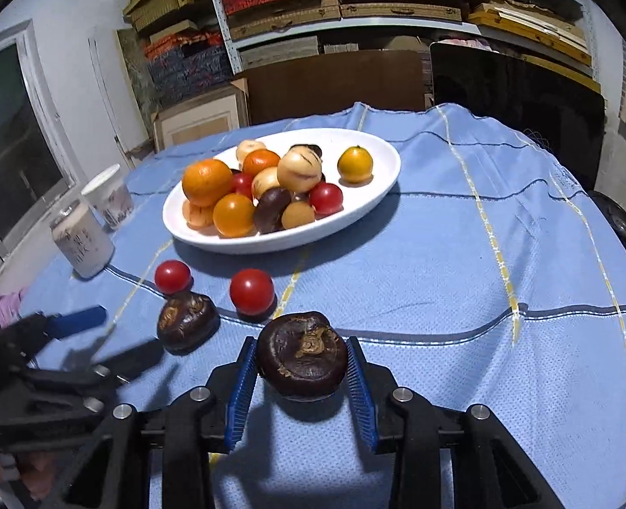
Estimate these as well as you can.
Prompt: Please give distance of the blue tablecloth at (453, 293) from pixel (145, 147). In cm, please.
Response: It's about 173.0 cm.

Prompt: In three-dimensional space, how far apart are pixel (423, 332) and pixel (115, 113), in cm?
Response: I get 169.0 cm.

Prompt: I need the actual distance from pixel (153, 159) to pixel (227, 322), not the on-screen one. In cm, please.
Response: Approximately 60.6 cm.

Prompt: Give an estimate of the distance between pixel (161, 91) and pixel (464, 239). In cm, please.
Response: The distance is about 178.7 cm.

